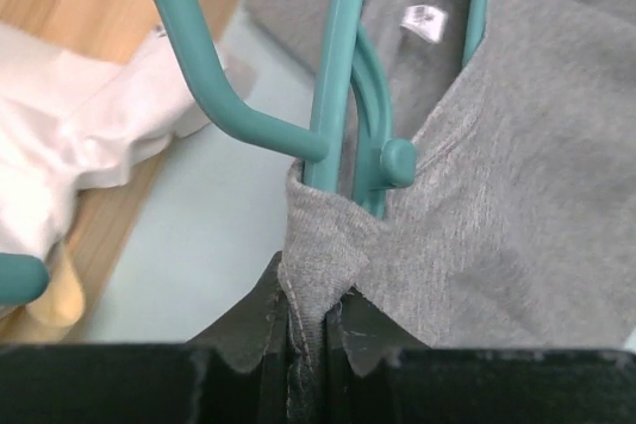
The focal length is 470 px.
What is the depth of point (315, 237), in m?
0.10
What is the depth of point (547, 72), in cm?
24.5
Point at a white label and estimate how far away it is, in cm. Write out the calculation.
Location: (425, 22)
Endpoints: (404, 15), (444, 28)
Size in pixels = sqrt((444 - 404)^2 + (28 - 15)^2) = 42 px
Physical size: about 1.7 cm
Distance = focal length * physical size / size in pixels = 470 * 1.7 / 42 = 19.0 cm
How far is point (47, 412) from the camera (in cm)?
3.1
